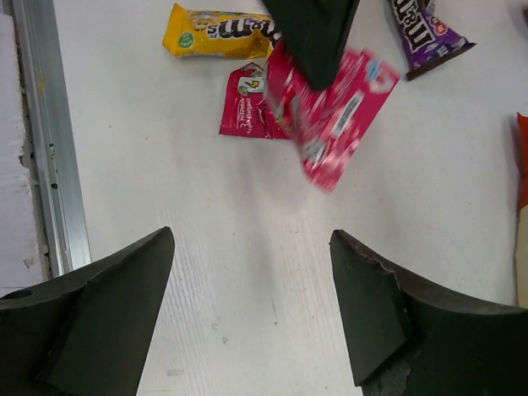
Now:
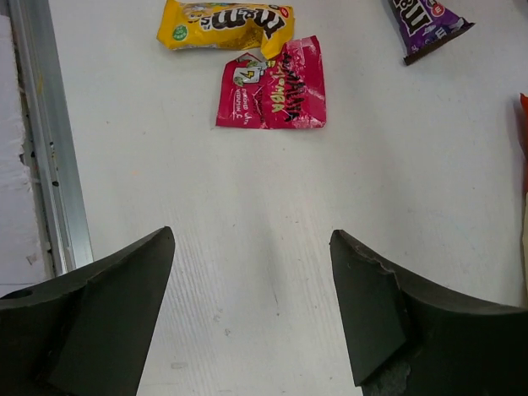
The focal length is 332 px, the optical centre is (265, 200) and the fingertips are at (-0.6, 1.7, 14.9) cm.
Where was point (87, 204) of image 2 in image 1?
[86, 207]
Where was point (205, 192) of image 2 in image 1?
[207, 199]
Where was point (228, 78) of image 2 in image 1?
[233, 87]
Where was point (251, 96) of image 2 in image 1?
[255, 106]
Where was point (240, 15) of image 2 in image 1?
[247, 25]
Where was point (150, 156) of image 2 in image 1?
[152, 161]
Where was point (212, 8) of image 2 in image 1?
[219, 16]
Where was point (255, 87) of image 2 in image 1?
[259, 97]
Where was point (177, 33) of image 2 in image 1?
[184, 40]
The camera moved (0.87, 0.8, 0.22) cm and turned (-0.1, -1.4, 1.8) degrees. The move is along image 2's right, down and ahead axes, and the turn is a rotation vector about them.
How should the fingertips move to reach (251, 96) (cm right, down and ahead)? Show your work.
Same point in image 1: (255, 106)
Lens distortion: small, but the point shifts too little to triangulate reliably
Estimated depth ≈ 31.4 cm
Right of the camera = (x − centre x) × depth ÷ focal length = (251 − 265) × 31.4 ÷ 332 = -1.3 cm
Down from the camera = (y − centre y) × depth ÷ focal length = (96 − 200) × 31.4 ÷ 332 = -9.8 cm
From the fingertips = (right, down, depth) − fingertips = (-1.3, -9.8, 31.4) − (-0.6, 1.7, 14.9) = (-0.7, -11.5, 16.5) cm
Between the fingers? no
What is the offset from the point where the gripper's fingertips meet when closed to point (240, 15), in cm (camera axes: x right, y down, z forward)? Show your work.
Same point in image 1: (247, 25)
Lens distortion: small
With the camera's turn undone = (247, 25) rotated by (0.1, 1.4, -1.8) degrees = (250, 25)
Disparity in x = 250 − 240 = 10 px
Pixels from centre = 250 − 265 = -15 px
Depth = (focal length × move right − pixels from centre × move ahead) ÷ disparity = (332 × 0.87 − (-15) × 0.22) ÷ 10 = (288.84 − (-3.3)) ÷ 10 = 292.14 ÷ 10 = 29.2 cm
Right of the camera ≈ -2.2 cm
Down from the camera ≈ -16.5 cm
From the fingertips = (right, down, depth) − fingertips = (-2.2, -16.5, 29.2) − (-0.6, 1.7, 14.9) = (-1.6, -18.2, 14.3) cm
Between the fingers? no
